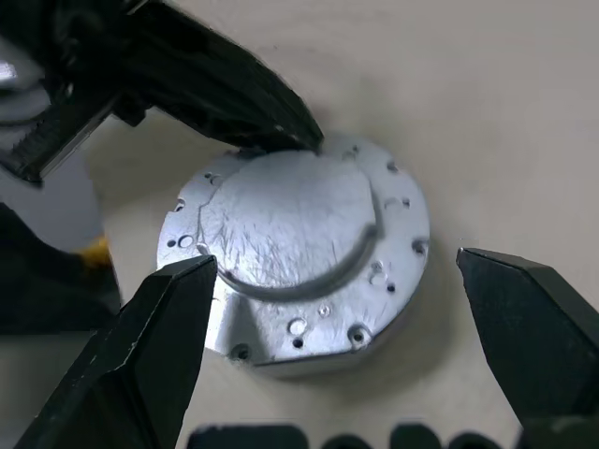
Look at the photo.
From the camera's point of view, how much farther is the surface at x=404, y=372 than the surface at x=138, y=369? Round it. -> 7cm
Please compute the straight-line distance between the surface at x=197, y=284 and the surface at x=284, y=137. Round it. -> 6cm
How far back from the lens is the surface at x=547, y=289? Round it. -> 7cm
Find the depth of the surface at x=197, y=284. Round it. -> 9cm
How far from the surface at x=547, y=289 is the surface at x=404, y=372? Round it. -> 7cm
